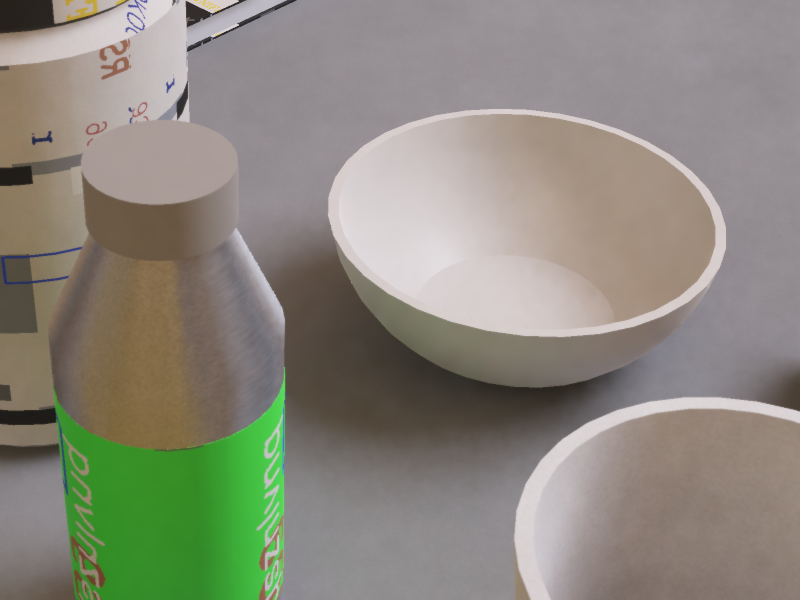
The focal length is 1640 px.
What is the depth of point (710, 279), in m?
0.445
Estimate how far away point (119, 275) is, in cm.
31.6
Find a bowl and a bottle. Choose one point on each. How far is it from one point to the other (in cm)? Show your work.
Bowl: pixel (524, 243), depth ≈ 51.4 cm
Bottle: pixel (169, 378), depth ≈ 32.0 cm
Offset in the image plane ≈ 9.0 cm
Depth offset = 51.4 - 32.0 = 19.4 cm
Distance = √(offset in the image plane² + depth offset²) = √(9.0² + 19.4²) = 21.4 cm
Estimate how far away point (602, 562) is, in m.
0.303
